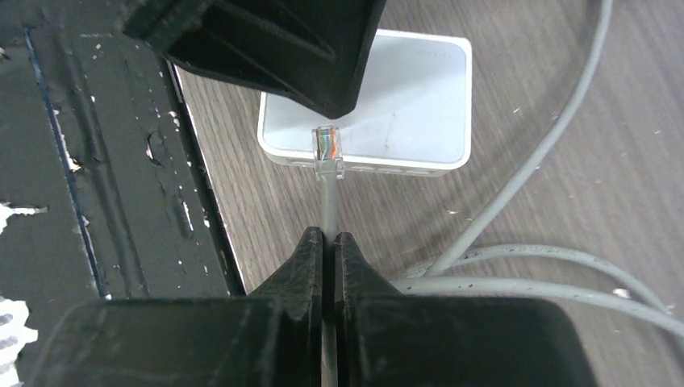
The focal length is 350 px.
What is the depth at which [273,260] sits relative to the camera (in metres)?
0.179

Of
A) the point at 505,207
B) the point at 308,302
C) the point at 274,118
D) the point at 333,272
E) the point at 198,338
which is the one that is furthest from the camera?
the point at 505,207

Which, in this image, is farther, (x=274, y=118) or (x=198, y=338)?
(x=274, y=118)

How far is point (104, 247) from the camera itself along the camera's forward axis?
0.173 metres

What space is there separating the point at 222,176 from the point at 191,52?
0.318 feet

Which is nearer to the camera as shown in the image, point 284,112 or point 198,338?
point 198,338

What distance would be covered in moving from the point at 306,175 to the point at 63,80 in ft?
0.450

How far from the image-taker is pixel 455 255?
17.7 cm

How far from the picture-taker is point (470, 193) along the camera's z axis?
0.190 meters

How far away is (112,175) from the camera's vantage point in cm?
17.8

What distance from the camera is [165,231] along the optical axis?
177 mm

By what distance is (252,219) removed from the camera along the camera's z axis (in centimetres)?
18.1

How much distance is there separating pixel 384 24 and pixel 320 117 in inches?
3.07

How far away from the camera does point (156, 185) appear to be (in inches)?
7.07

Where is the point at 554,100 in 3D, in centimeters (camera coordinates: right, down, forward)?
(12.5, -5.6, 20.0)

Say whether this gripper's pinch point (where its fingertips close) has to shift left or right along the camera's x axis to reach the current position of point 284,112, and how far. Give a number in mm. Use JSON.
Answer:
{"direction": "left", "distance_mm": 22}

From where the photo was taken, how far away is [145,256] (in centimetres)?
17.4

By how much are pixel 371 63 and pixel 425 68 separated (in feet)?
0.089

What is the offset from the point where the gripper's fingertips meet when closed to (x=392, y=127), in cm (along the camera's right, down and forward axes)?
(2.9, -5.2, 1.9)

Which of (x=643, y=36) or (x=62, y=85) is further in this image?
(x=643, y=36)

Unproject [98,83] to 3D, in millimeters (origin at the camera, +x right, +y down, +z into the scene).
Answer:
(-127, -61, 183)

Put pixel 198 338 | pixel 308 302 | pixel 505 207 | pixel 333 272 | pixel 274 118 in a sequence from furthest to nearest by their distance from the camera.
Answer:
pixel 505 207 → pixel 274 118 → pixel 333 272 → pixel 308 302 → pixel 198 338

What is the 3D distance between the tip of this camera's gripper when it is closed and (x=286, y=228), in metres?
0.040

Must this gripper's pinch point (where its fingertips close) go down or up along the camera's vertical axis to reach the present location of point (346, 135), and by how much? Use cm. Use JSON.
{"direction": "up", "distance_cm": 4.8}

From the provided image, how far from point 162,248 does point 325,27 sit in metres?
0.136

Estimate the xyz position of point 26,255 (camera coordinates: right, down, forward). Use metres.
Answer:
(-0.152, 0.028, 0.169)

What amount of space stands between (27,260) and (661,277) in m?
0.331
